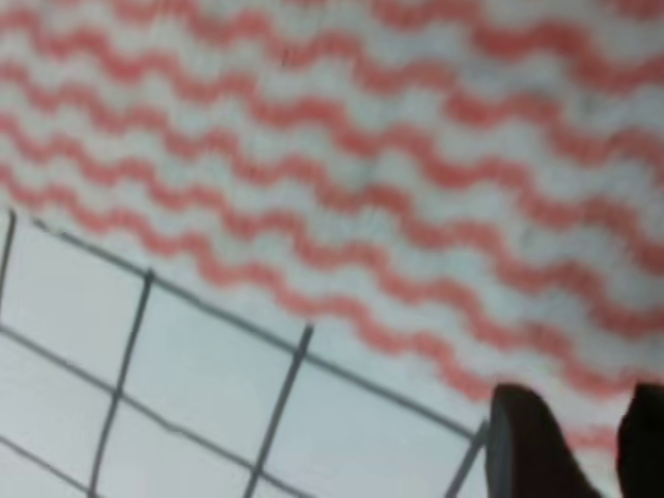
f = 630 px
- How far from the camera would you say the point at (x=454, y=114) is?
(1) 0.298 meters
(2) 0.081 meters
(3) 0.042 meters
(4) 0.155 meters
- 4
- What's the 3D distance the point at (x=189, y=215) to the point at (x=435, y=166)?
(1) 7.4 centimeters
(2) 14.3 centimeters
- 1
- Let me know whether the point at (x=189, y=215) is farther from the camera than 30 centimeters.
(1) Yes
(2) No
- 2
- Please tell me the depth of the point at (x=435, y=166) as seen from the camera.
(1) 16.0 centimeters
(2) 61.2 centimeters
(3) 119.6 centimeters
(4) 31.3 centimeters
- 1
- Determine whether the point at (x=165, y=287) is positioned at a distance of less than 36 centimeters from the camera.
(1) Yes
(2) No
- 1
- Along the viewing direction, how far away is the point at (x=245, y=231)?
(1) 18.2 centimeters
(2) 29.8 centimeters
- 1
